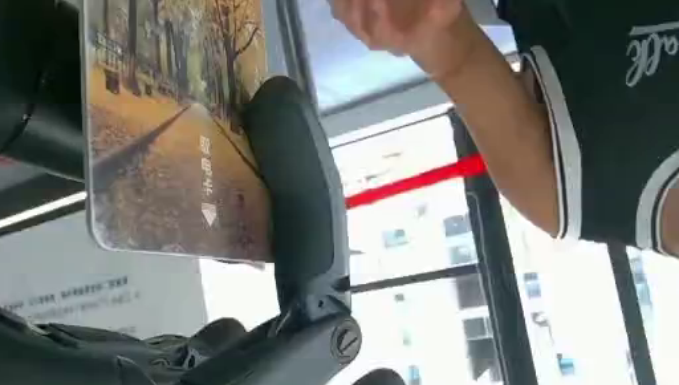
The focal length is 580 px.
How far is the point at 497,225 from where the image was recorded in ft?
11.686

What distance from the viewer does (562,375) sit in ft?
11.033

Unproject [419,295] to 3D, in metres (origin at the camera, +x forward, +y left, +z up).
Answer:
(4.075, -0.564, -0.736)

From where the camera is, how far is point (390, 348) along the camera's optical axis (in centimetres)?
413.5

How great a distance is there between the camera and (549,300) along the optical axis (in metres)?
3.448

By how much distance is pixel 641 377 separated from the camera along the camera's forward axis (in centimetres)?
316.6

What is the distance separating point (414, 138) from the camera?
14.284 feet

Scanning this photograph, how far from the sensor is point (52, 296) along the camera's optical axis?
12.821ft

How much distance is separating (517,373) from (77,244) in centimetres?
299.4

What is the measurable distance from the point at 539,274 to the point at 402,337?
1110mm

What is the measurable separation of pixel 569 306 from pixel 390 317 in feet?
4.147

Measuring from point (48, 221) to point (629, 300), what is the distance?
3795 mm

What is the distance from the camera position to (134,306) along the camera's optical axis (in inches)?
140.22

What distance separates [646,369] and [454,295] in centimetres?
123.0

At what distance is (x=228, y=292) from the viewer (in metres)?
3.558

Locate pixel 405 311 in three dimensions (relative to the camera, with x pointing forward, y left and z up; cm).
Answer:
(411.3, -46.6, -86.0)

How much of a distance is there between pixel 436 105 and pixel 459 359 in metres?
1.714

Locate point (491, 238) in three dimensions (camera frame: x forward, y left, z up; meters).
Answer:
(3.551, -0.922, -0.286)
